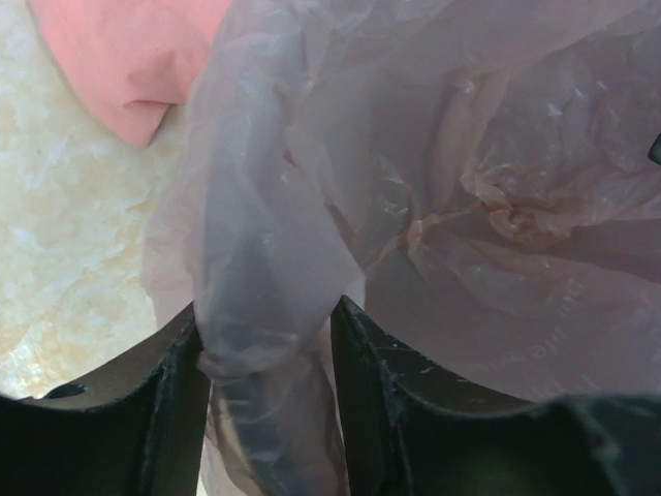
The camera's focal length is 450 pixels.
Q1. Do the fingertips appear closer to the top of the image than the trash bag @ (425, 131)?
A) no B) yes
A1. A) no

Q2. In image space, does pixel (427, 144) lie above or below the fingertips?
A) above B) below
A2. A) above

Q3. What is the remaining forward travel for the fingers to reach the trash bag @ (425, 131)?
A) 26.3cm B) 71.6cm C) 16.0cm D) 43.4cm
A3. C) 16.0cm

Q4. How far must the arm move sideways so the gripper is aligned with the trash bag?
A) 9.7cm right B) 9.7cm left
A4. A) 9.7cm right

